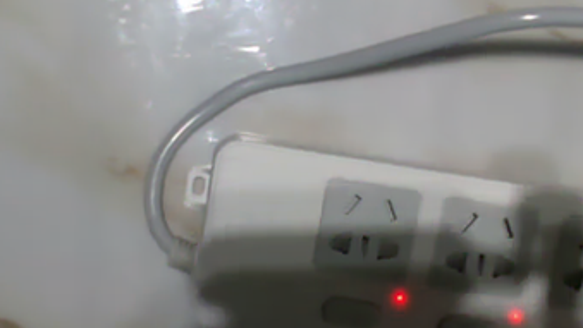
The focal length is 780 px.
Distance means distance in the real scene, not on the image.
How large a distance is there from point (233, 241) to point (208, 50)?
0.07m

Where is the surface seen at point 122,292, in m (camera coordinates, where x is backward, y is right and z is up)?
(-0.302, -0.066, -0.051)

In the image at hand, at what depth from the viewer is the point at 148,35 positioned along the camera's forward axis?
294 millimetres

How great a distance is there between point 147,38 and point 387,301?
132 mm

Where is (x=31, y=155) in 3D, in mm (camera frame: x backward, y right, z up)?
(-294, -99, 3)

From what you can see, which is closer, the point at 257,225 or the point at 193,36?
the point at 257,225

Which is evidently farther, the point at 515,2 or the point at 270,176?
the point at 515,2

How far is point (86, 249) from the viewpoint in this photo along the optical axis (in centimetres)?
29.9

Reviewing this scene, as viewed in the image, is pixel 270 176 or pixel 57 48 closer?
pixel 270 176

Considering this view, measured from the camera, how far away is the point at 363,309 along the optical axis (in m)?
0.28

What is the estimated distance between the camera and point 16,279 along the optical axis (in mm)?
298

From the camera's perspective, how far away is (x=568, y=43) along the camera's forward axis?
0.31 meters

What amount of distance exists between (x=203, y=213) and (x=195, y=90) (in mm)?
48

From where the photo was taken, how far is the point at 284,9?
297 mm

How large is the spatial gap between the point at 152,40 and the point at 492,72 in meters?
0.13

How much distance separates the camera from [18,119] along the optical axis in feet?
0.96

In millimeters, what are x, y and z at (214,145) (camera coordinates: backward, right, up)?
(-299, -30, 7)

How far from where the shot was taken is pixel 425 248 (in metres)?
0.28

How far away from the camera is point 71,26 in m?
0.29

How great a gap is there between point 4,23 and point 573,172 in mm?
226
